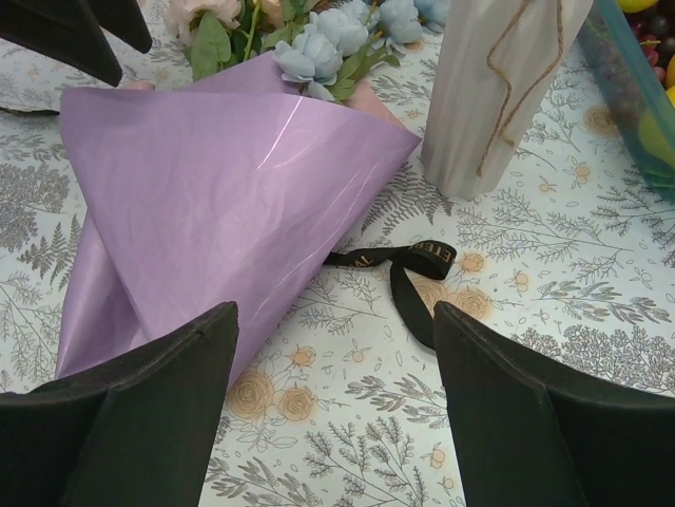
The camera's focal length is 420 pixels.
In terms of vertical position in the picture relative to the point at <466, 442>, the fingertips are further up.
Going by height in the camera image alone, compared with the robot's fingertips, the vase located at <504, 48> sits higher.
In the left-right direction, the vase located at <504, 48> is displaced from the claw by 9.5 centimetres to the right.
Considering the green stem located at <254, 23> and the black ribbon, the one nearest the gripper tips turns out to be the black ribbon.
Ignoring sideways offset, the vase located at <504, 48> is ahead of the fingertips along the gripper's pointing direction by 16.1 centimetres.
